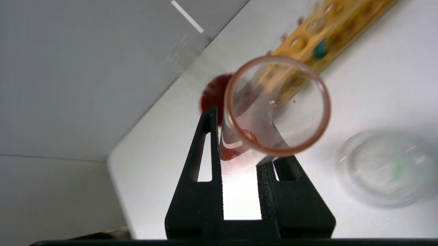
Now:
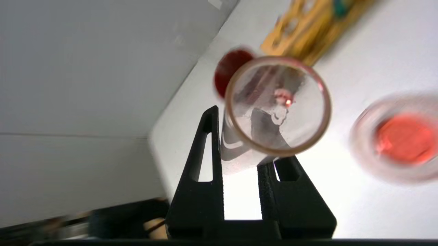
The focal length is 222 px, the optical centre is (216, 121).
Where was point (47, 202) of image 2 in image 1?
out of view
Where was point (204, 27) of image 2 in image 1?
[185, 51]
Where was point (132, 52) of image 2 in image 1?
[107, 66]
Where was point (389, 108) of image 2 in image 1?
[362, 140]
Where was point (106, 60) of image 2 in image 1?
[76, 71]
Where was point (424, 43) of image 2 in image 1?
[385, 87]
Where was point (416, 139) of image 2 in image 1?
[386, 167]
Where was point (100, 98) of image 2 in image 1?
[59, 113]
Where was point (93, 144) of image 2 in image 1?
[37, 168]
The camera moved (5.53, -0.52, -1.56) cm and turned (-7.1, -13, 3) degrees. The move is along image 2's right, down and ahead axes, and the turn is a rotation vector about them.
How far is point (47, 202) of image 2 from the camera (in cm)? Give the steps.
In image 1: out of view, so can't triangulate
Estimated depth: about 67.9 cm
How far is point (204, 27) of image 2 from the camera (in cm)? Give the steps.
In image 1: (185, 51)
Lens distortion: small
Without the rotation = (185, 51) rotated by (7.1, 13, -3) degrees = (231, 20)
Parallax in x = 231 - 204 = 27 px
Pixels from centre = 231 - 216 = 15 px
Depth = (focal length * move right - pixels from centre * move ahead) / parallax = (222 * 5.53 - 15 * (-1.56)) / 27 = (1227.66 - (-23.4)) / 27 = 1251.06 / 27 = 46.3 cm
